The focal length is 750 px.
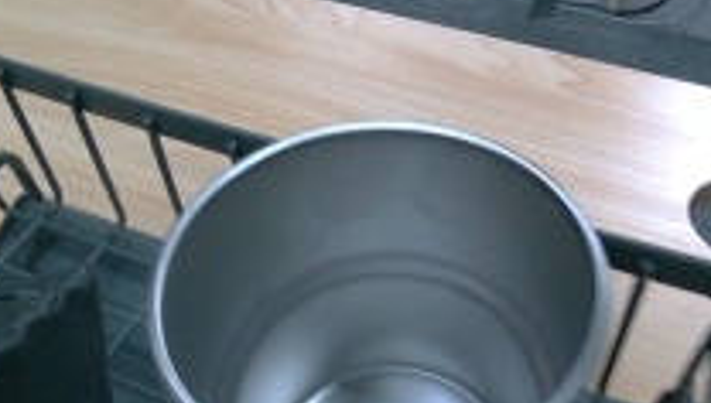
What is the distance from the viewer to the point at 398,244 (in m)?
0.173

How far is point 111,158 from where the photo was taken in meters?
0.354

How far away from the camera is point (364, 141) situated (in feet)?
0.516

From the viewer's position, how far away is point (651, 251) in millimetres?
161

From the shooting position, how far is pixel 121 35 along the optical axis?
419mm

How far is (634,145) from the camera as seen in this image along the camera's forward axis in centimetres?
33.5

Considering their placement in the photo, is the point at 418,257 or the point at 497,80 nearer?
the point at 418,257

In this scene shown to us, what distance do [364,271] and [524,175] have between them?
0.052 meters

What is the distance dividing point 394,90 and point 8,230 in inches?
7.42

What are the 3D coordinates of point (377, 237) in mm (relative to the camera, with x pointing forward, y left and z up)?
(173, -5, -9)

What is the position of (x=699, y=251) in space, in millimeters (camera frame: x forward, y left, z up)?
(290, -138, -20)

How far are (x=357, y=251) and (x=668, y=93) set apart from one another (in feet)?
0.814

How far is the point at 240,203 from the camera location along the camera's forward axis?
15.2 centimetres

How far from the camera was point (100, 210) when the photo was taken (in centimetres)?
32.9

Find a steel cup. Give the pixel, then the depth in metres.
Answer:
(384,332), 0.185 metres

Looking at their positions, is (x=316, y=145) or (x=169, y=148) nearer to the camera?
(x=316, y=145)

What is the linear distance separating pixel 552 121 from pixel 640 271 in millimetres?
197

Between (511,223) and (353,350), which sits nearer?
(511,223)
